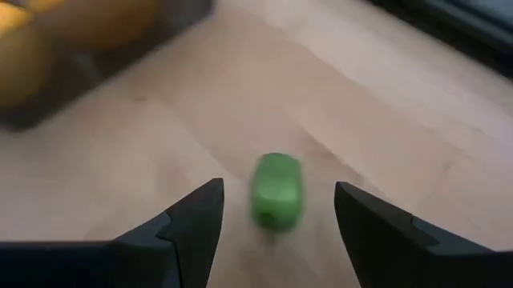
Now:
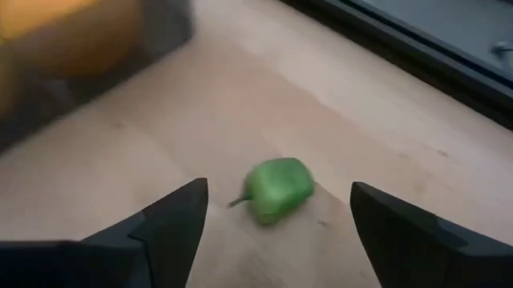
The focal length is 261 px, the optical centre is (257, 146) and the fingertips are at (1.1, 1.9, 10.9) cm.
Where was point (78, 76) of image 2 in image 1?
[103, 49]
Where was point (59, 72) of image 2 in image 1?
[86, 46]
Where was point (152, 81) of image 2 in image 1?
[174, 54]
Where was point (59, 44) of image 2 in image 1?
[84, 16]
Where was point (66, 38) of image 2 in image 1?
[91, 10]
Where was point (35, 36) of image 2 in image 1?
[62, 8]
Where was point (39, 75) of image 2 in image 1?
[67, 48]
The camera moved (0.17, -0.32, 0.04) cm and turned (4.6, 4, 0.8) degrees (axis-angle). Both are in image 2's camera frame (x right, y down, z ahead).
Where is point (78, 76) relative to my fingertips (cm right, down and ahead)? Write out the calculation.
Match in image 1: (103, 49)
Lens distortion: small
Without the rotation = (103, 49) rotated by (-4.6, -4, -0.8) degrees = (81, 71)
Shift in y = 71 − 76 = -5 px, too small to triangulate
Depth by eye ≈ 16.3 cm
Right of the camera = (x − centre x) × depth ÷ focal length = (78 − 257) × 16.3 ÷ 261 = -11.2 cm
Down from the camera = (y − centre y) × depth ÷ focal length = (76 − 146) × 16.3 ÷ 261 = -4.4 cm
Offset = (right, down, depth) − fingertips = (-11.2, -4.4, 16.3) − (1.1, 1.9, 10.9) = (-12.3, -6.3, 5.4) cm
Between the fingers? no
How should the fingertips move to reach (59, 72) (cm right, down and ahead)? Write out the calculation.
Match in image 1: (86, 46)
Lens distortion: small
Without the rotation = (86, 46) rotated by (-4.6, -4, -0.8) degrees = (63, 68)
Shift in x = 63 − 59 = 4 px, too small to triangulate
Depth by eye ≈ 15.3 cm
Right of the camera ≈ -11.8 cm
Down from the camera ≈ -4.4 cm
Offset = (right, down, depth) − fingertips = (-11.8, -4.4, 15.3) − (1.1, 1.9, 10.9) = (-12.9, -6.3, 4.4) cm
Between the fingers? no
